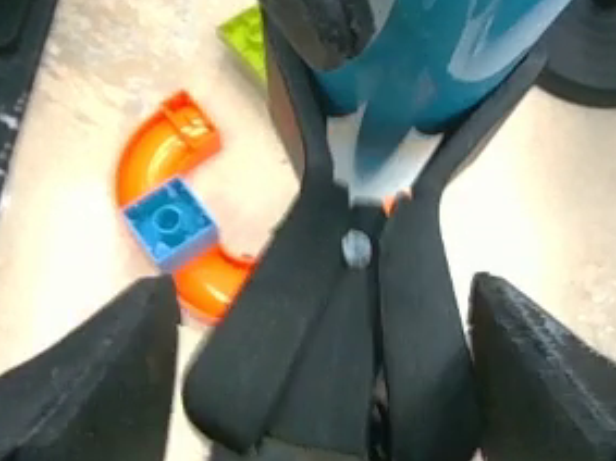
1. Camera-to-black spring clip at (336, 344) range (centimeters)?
13.6
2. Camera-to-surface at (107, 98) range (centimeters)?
48.7
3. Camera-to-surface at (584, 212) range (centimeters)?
45.9
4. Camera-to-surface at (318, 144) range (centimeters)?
13.3
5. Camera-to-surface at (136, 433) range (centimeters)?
11.6
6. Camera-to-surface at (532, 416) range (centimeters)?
10.4
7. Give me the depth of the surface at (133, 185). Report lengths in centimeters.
45.3
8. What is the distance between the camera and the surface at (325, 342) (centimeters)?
13.6
